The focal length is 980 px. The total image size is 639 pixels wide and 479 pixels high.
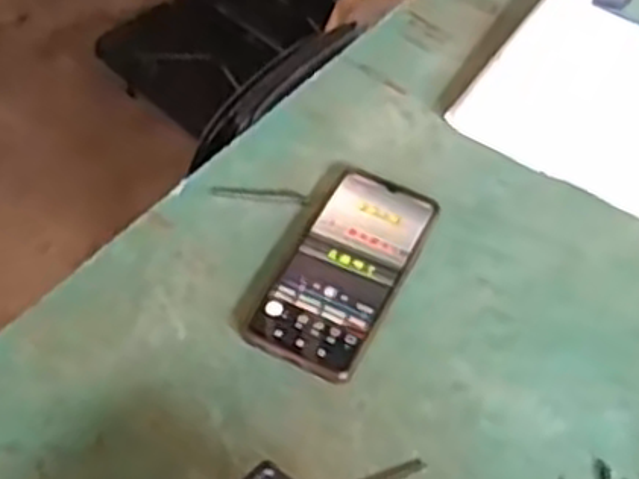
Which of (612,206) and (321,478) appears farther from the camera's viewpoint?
(612,206)

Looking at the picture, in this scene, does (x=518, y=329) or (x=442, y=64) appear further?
(x=442, y=64)

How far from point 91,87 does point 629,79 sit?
3.529 ft

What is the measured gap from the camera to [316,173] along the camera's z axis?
2.354 ft

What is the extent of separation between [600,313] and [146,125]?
1.120 m

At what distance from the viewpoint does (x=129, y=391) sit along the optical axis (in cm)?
58.9

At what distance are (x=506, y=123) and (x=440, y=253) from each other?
0.137 meters

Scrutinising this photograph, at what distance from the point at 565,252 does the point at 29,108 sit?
1.166m

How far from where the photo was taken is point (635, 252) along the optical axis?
684 millimetres

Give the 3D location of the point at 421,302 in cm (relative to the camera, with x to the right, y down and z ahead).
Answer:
(6.8, 4.2, 65.1)

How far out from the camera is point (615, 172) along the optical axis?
73.1cm

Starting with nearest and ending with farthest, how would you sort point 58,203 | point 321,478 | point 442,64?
point 321,478 < point 442,64 < point 58,203

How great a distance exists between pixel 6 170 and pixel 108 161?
0.513 ft

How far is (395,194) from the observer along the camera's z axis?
27.43 inches

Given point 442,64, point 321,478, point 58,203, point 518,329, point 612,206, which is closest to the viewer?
point 321,478

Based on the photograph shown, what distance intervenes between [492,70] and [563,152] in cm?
9.1

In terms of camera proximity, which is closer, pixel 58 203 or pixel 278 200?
pixel 278 200

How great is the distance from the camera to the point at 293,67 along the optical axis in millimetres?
778

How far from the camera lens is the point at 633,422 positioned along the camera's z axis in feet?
1.972

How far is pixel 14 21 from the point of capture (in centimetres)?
170.6

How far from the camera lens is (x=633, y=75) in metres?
0.796

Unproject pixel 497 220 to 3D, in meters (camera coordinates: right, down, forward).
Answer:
(0.127, -0.013, 0.696)

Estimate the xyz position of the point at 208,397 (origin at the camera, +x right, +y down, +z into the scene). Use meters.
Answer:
(-0.067, 0.096, 0.589)
